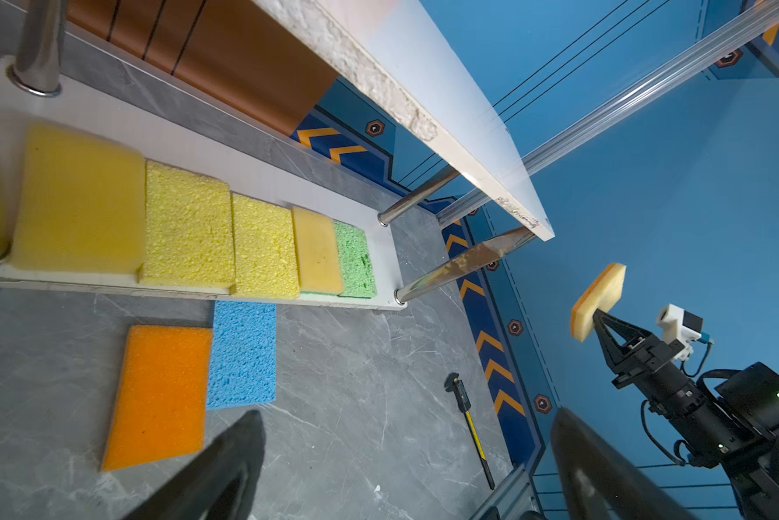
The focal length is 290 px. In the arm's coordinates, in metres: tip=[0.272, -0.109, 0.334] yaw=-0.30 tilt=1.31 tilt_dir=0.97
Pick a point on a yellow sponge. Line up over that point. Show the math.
Yellow sponge: at (264, 232)
Going straight down, the gripper lands at: (126, 495)
Offset right in the picture ~ 0.000 m
Offset up in the picture ~ 0.242 m
Picture right, in the arm's axes = (cos(yaw), sin(yaw)) = (cos(-0.30), sin(-0.30)) = (0.955, -0.296)
Picture up, in the arm's axes = (-sin(yaw), cos(yaw)) = (0.296, 0.955)
Move = offset right * picture right + offset up * picture up = 0.000 * (0.955, -0.296) + 0.242 * (0.296, 0.955) = (0.072, 0.231) m
New position = tip + move = (0.272, -0.109) + (0.072, 0.231) = (0.344, 0.122) m
Length of the move = sqrt(0.072**2 + 0.231**2) = 0.242 m
Lined up before the move (within 0.02 m)? 0.242 >= 0.02, so no
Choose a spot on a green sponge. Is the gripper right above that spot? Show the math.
Green sponge: at (354, 258)
Going straight down, the gripper lands at: (126, 495)
Offset right in the picture ~ 0.136 m
Offset up in the picture ~ 0.287 m
Picture right, in the arm's axes = (cos(yaw), sin(yaw)) = (cos(-0.30), sin(-0.30)) = (0.955, -0.296)
Picture up, in the arm's axes = (-sin(yaw), cos(yaw)) = (0.296, 0.955)
Move = offset right * picture right + offset up * picture up = 0.136 * (0.955, -0.296) + 0.287 * (0.296, 0.955) = (0.215, 0.234) m
New position = tip + move = (0.272, -0.109) + (0.215, 0.234) = (0.487, 0.125) m
Length of the move = sqrt(0.215**2 + 0.234**2) = 0.318 m
Lined up (within 0.02 m)? 0.318 >= 0.02, so no
